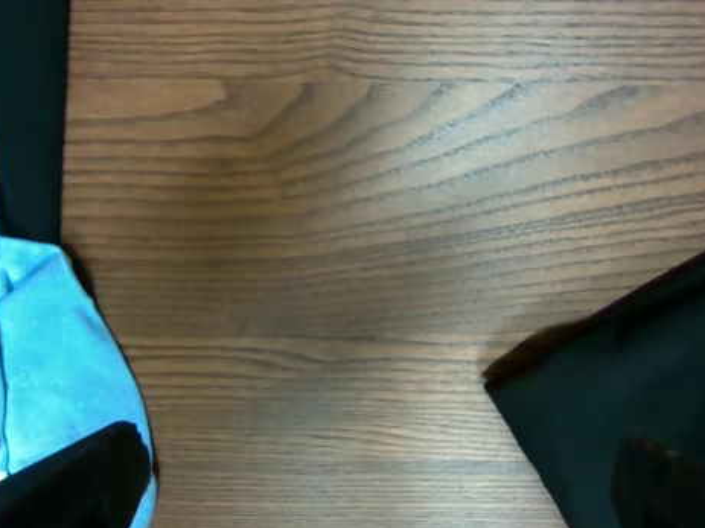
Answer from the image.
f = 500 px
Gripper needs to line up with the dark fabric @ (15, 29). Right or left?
left
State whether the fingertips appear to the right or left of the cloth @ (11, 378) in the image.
right
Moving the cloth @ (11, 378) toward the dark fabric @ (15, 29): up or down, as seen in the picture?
up
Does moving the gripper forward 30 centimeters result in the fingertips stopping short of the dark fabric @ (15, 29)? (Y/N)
N
